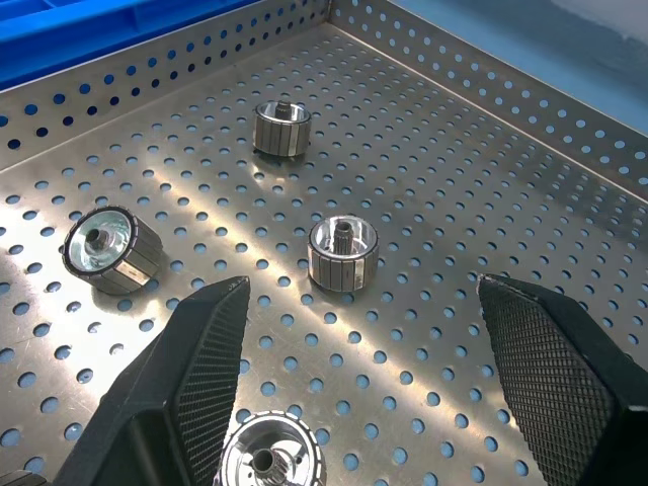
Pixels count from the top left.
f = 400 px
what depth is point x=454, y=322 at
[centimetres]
22.9 cm
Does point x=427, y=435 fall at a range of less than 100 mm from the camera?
No
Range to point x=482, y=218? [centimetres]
29.2 cm
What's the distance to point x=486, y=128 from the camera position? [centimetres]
36.2 cm
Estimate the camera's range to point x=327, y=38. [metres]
0.398 m
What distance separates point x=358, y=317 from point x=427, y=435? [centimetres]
6.7 cm
